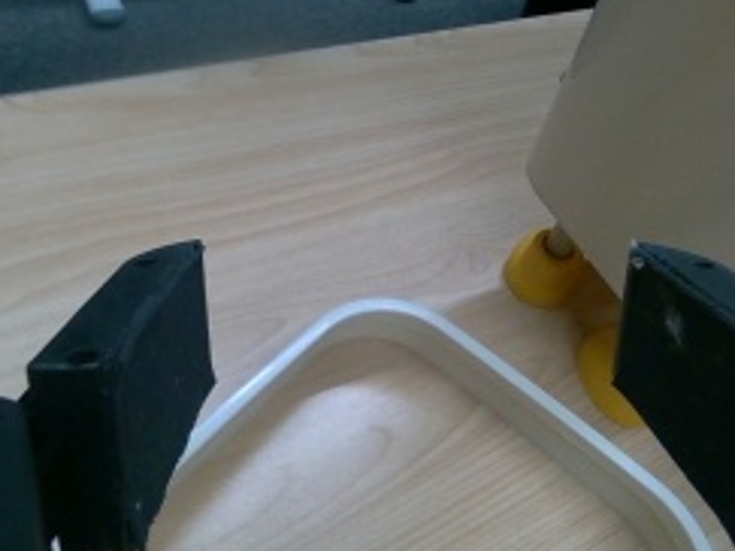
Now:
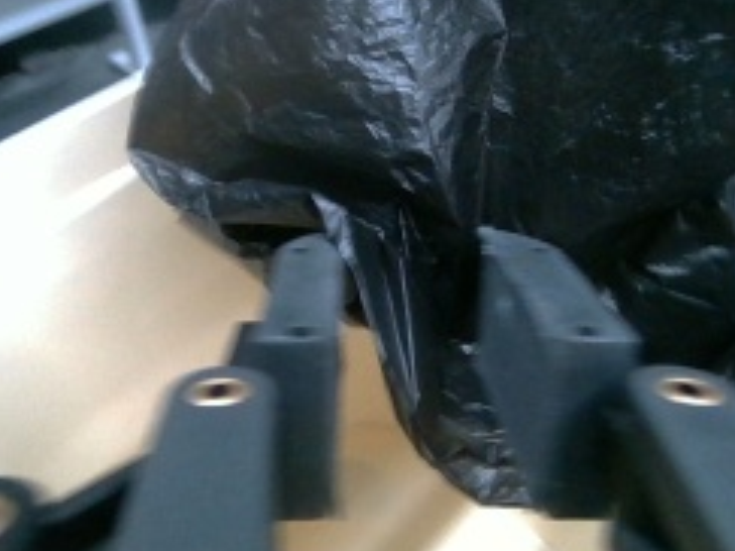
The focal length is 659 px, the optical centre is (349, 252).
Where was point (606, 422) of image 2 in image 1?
on the gripper
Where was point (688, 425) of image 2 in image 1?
on the gripper
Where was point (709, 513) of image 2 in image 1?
on the gripper
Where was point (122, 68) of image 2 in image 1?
out of view
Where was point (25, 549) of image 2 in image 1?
on the gripper
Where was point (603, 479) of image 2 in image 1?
on the gripper
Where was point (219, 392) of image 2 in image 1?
on the gripper
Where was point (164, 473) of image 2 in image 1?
on the gripper
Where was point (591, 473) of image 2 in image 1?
on the gripper
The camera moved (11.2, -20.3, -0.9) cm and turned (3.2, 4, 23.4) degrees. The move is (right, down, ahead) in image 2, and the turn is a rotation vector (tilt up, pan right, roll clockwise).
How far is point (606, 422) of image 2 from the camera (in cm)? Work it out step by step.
In image 1: it moves with the camera, so can't triangulate
Depth by eye ~ 7.3 cm
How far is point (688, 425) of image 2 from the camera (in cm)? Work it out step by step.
In image 1: it moves with the camera, so can't triangulate
Depth by eye ~ 6.3 cm
